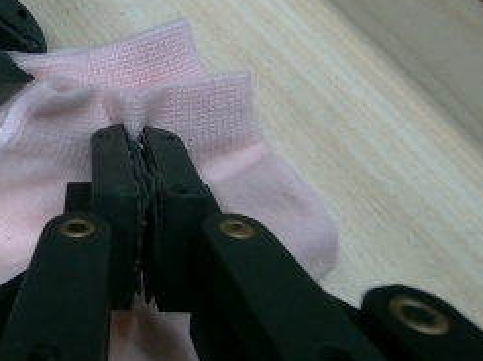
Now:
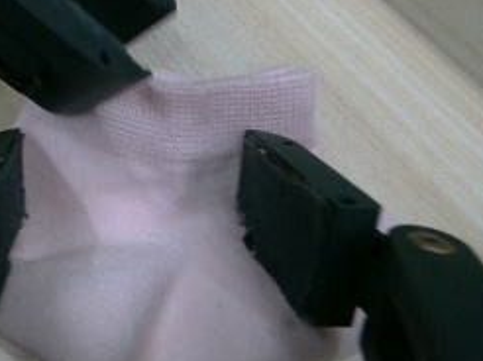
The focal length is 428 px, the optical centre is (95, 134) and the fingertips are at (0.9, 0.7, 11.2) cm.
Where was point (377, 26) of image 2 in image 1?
out of view
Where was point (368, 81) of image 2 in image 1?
[277, 44]
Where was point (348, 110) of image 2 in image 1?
[257, 70]
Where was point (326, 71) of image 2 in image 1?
[238, 35]
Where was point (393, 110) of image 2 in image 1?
[299, 71]
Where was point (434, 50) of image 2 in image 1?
[336, 12]
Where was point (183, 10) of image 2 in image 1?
out of view
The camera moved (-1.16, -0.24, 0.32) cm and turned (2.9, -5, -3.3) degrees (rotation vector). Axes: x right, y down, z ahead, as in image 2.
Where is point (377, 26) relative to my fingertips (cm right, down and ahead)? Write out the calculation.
Match in image 1: out of view, so can't triangulate
Estimated depth ≈ 13.6 cm
Right of the camera ≈ 9.1 cm
Down from the camera ≈ -3.5 cm
From the fingertips = (right, down, depth) − fingertips = (9.1, -3.5, 13.6) − (0.9, 0.7, 11.2) = (8.2, -4.2, 2.4) cm
Would closing now pinch that exact spot? no
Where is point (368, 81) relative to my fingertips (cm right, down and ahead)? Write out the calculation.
Match in image 1: (277, 44)
Lens distortion: small
Corrected for the turn = (277, 44) rotated by (-2.9, 5, 3.3) degrees = (326, 75)
Parallax in x = 326 − 368 = -42 px
Pixels from centre = 326 − 95 = 231 px
Depth = (focal length × move right − pixels from centre × move ahead) ÷ parallax = (428 × (-1.16) − 231 × 0.32) ÷ (-42) = (-496.48 − 73.92) ÷ (-42) = -570.4 ÷ (-42) = 13.6 cm
Right of the camera = (x − centre x) × depth ÷ focal length = (368 − 95) × 13.6 ÷ 428 = 8.7 cm
Down from the camera = (y − centre y) × depth ÷ focal length = (81 − 134) × 13.6 ÷ 428 = -1.7 cm
From the fingertips = (right, down, depth) − fingertips = (8.7, -1.7, 13.6) − (0.9, 0.7, 11.2) = (7.8, -2.4, 2.4) cm
Would closing now pinch that exact spot? no
